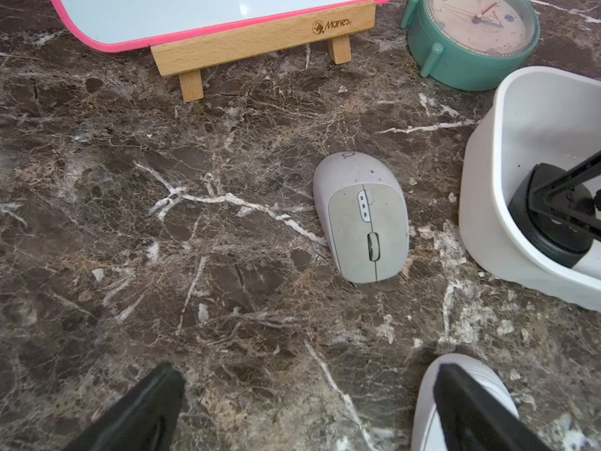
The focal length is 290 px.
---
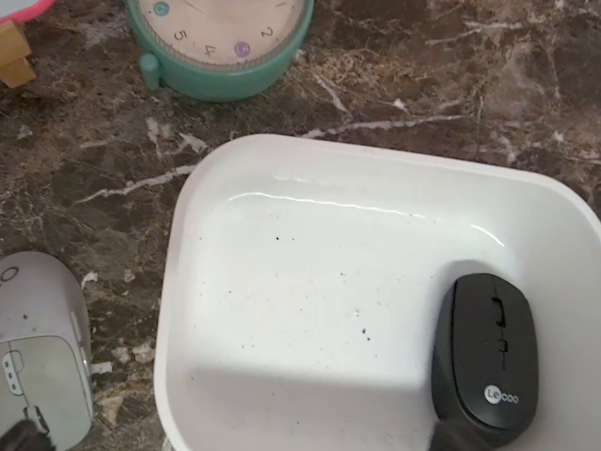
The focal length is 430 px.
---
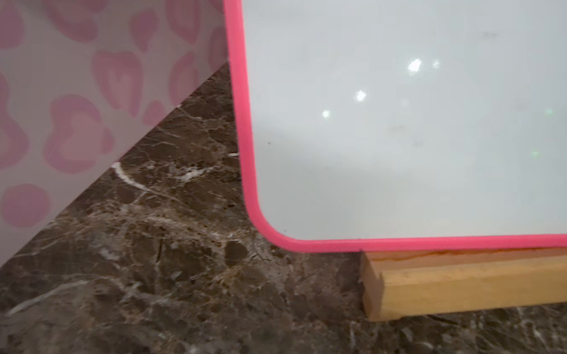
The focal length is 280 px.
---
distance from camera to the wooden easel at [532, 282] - 105 millimeters
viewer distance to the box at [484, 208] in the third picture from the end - 192 millimeters
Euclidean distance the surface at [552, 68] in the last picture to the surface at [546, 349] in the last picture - 133 millimeters
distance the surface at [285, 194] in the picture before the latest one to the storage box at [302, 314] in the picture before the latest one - 74 millimeters
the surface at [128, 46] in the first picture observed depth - 222 millimeters
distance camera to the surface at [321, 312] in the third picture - 153 millimeters
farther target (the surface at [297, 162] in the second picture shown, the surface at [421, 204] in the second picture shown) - The surface at [421, 204] in the second picture shown
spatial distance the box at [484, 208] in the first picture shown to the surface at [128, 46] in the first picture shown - 287 millimeters
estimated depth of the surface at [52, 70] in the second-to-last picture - 267 millimeters
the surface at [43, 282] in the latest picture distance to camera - 171 millimeters
